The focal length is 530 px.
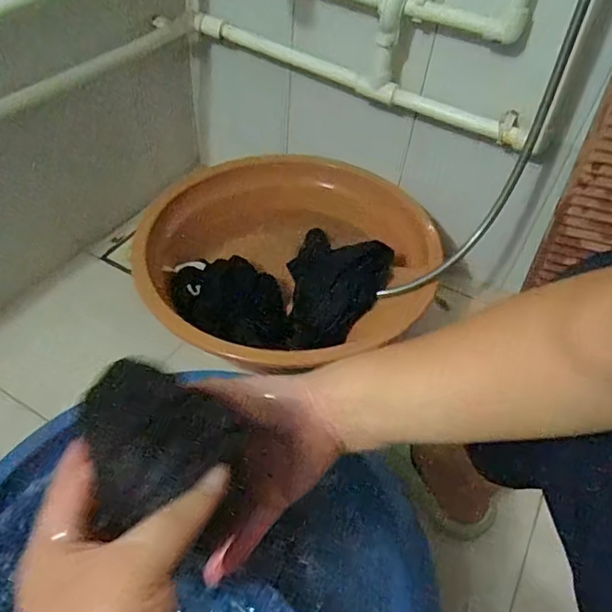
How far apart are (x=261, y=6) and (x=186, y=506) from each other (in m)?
0.975

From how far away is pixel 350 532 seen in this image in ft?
2.141

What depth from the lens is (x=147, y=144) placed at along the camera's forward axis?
111.9 centimetres

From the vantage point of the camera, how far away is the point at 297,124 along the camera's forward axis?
1109mm

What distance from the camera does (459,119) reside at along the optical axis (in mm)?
825

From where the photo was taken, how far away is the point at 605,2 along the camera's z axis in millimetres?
704

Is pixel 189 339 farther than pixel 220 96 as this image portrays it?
No

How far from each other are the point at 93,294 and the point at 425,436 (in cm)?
95.1

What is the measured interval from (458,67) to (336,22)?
8.20 inches

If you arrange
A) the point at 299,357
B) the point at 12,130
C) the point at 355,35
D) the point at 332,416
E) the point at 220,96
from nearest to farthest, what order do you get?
the point at 332,416 → the point at 299,357 → the point at 355,35 → the point at 12,130 → the point at 220,96

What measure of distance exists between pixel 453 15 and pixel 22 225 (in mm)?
840

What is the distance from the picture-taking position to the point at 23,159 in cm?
100.2

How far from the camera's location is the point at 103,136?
106.8 cm

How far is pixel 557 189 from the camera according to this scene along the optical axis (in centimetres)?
88.0

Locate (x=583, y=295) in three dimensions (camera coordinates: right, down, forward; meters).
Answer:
(0.154, -0.006, 0.294)

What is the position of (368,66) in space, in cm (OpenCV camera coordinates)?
(10.0, -38.3, 84.6)

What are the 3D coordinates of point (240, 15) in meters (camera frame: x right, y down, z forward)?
(-0.121, -0.539, 0.980)

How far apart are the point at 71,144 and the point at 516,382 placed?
1010 millimetres

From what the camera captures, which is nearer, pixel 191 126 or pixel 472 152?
pixel 472 152

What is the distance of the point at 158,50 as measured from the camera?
1026 mm

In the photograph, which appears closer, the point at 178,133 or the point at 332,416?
the point at 332,416

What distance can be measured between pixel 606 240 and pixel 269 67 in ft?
2.177

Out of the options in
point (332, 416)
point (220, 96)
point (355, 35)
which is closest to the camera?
point (332, 416)
